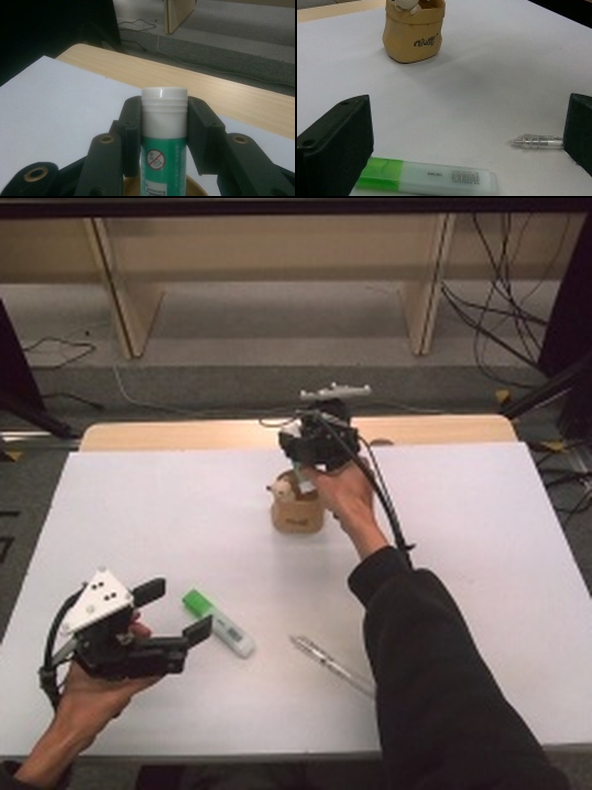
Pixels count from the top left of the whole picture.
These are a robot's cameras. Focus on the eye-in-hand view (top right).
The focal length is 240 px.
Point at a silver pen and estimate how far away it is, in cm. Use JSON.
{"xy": [537, 141], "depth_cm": 25.4}
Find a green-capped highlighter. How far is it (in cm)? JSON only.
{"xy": [429, 177], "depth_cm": 19.4}
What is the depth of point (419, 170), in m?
0.198
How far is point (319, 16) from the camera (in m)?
0.449
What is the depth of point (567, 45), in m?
0.451
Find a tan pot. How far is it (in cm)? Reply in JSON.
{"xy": [413, 32], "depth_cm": 30.5}
